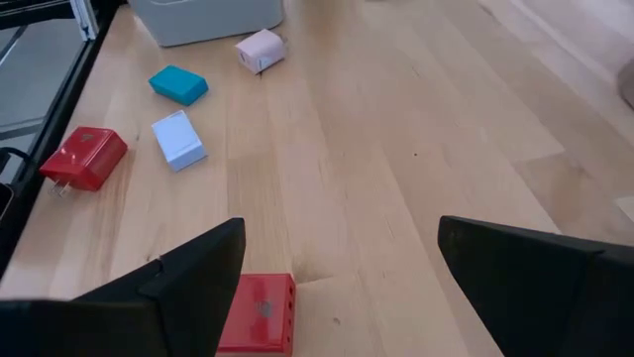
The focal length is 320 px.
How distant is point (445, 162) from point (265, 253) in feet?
0.540

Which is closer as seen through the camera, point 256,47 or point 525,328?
point 525,328

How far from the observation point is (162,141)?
1.003ft

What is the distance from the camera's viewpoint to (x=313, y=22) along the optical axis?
0.432 m

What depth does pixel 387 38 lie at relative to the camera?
38.9 cm

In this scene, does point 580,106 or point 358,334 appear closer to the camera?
point 358,334

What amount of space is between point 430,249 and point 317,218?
0.086 m

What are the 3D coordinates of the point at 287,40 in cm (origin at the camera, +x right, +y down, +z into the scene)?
(-3.6, -17.7, 41.5)

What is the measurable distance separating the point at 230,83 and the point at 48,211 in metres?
0.219

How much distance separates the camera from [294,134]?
312mm

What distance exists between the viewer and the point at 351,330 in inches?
7.97

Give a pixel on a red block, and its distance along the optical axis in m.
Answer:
[258, 312], 0.190 m

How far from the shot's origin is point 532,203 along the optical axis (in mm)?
237

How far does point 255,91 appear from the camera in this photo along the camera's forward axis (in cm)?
35.9

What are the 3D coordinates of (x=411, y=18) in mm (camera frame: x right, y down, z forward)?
(123, -203, 408)

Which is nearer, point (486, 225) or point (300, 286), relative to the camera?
point (486, 225)

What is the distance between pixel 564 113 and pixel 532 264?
0.950 feet

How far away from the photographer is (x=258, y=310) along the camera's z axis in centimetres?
19.1
